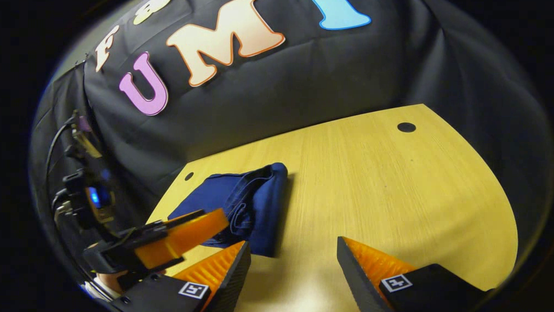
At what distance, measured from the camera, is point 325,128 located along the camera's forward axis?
580mm

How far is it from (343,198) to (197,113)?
0.654m

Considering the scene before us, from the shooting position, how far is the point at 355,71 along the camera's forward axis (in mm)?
460

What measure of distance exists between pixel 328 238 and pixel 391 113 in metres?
0.497

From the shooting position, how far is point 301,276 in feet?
0.733

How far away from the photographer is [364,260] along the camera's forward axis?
3.60 inches

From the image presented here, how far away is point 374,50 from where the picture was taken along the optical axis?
396mm

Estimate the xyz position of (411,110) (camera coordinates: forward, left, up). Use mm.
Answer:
(450, -451, 189)

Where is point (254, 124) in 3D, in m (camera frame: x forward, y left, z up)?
(0.677, 0.089, 0.140)

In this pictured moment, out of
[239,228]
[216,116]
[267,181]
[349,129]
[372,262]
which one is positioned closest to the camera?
[372,262]

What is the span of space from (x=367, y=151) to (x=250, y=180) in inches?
11.66

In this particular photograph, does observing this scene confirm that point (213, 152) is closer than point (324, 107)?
No

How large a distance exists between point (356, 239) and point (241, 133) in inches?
24.03

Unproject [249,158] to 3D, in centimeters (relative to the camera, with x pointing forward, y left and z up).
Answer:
(63.8, 10.1, -1.1)

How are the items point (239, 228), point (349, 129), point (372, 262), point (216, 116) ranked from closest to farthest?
point (372, 262) → point (239, 228) → point (349, 129) → point (216, 116)

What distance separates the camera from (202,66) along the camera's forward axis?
52.2 cm

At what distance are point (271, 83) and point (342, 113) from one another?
0.276m

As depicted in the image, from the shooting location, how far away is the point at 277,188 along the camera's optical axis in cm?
39.0

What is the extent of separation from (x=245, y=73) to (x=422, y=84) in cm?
62.9

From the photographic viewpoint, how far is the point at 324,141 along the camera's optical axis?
516mm

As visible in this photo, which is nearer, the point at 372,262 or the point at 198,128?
the point at 372,262

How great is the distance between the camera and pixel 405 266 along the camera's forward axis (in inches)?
2.71

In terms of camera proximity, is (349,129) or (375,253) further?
(349,129)
